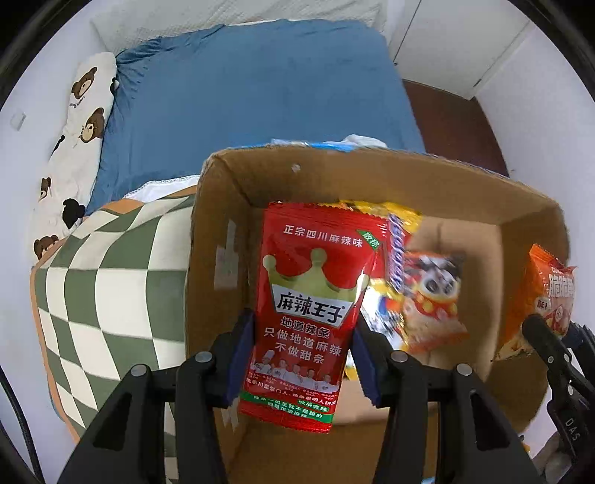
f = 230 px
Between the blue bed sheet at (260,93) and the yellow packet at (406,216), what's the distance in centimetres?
68.6 centimeters.
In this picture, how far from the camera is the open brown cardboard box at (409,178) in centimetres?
13.8 centimeters.
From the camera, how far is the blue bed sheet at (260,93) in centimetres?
60.6 centimeters.
